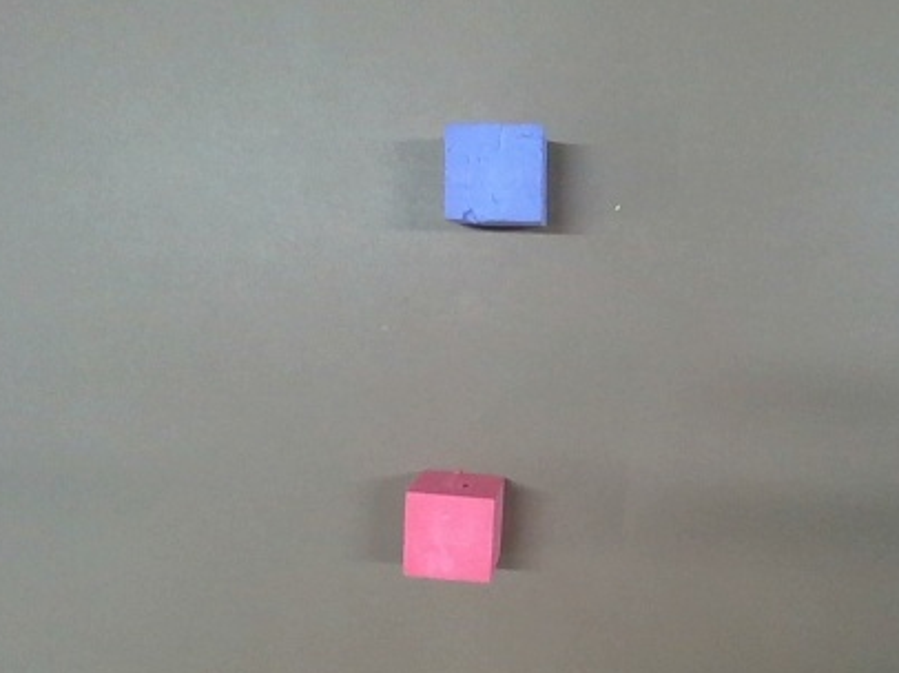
Teleop here, how wide is the red-pink cube at 452,527 so I can set the jaws? Round it. Tell me briefly. Close to 0.07 meters.
At what distance from the camera does the purple-blue cube at 499,173 appear? Round it. Tell me briefly. Depth: 0.53 meters.
Estimate depth: the red-pink cube at 452,527. Round it. Tell me briefly. About 0.57 meters.
